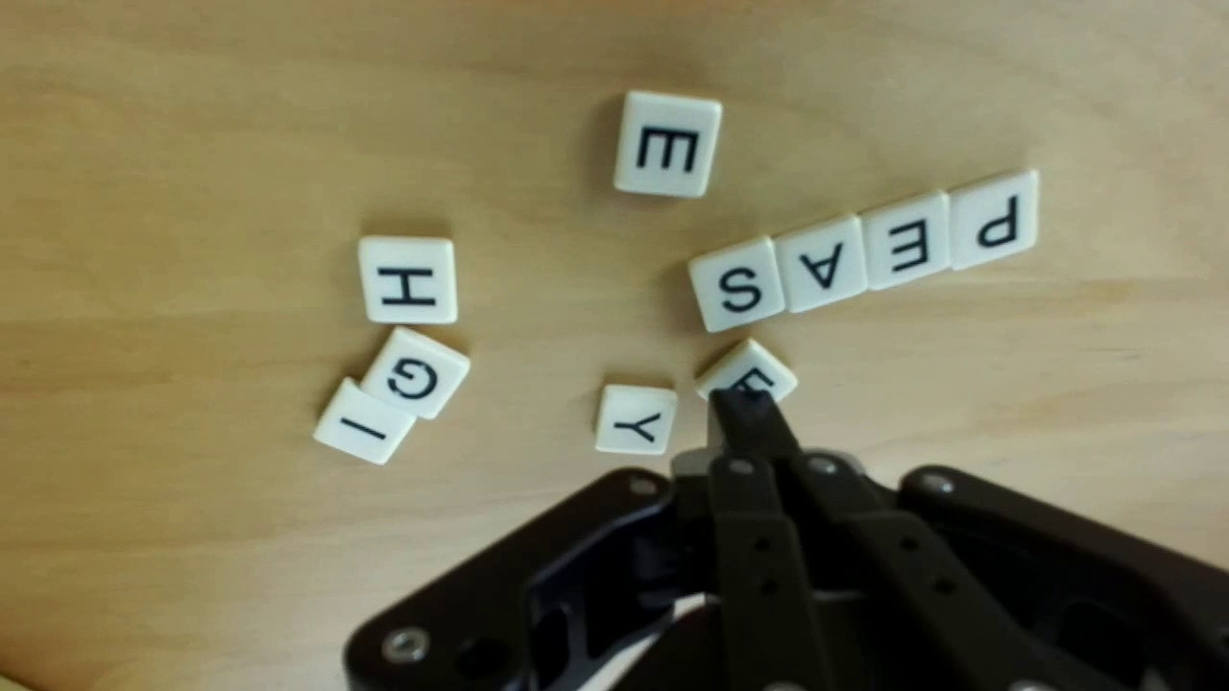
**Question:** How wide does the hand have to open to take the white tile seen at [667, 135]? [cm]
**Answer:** About 2 cm

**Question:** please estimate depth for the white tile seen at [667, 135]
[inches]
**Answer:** About 5 in

